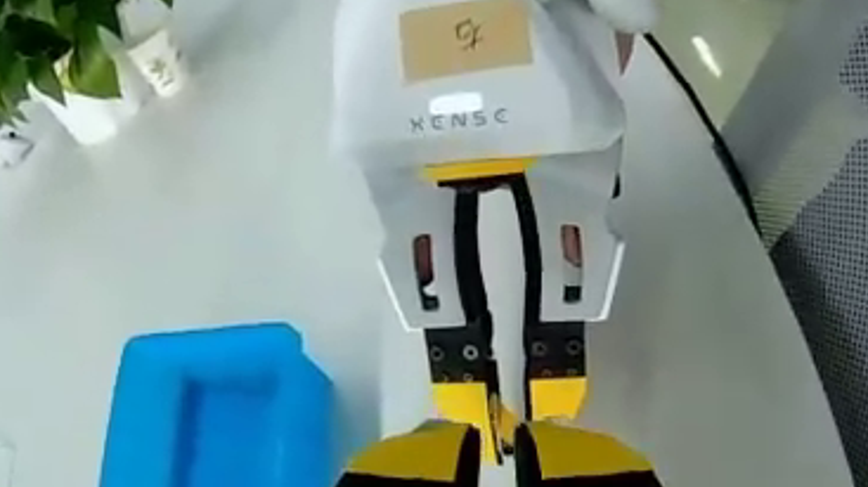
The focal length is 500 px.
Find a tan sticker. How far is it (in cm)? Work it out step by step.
Position in the image: (467, 36)
Opposite edges: (402, 47), (528, 27)
Span in the image = sqrt((528 - 402)^2 + (47 - 27)^2) = 128 px
Physical span: about 2.5 cm
Distance from the camera = focal length * physical span / span in the image = 500 * 2.5 / 128 = 9.8 cm
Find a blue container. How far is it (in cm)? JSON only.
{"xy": [218, 462], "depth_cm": 21.8}
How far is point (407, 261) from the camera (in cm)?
17.0
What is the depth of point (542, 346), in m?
0.169
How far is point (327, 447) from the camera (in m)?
0.220
